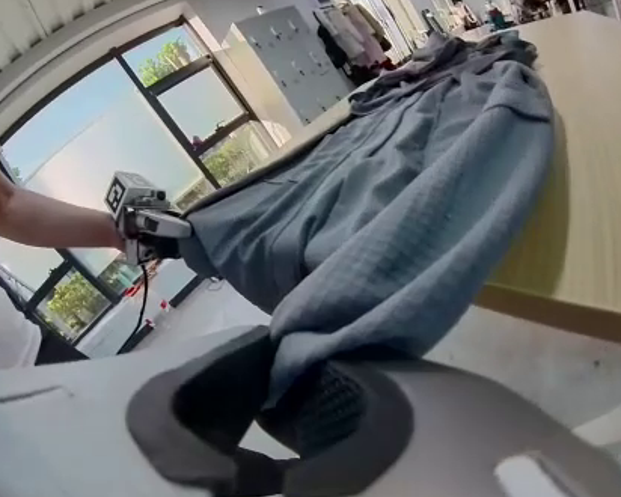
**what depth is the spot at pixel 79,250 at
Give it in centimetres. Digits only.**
164.1

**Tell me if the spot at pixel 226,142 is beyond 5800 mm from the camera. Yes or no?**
no

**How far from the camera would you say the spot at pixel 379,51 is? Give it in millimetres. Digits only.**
2626

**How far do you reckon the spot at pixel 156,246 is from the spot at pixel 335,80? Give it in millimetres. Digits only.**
2751

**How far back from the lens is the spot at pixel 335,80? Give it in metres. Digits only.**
2.213

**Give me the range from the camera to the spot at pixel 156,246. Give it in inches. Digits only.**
13.3

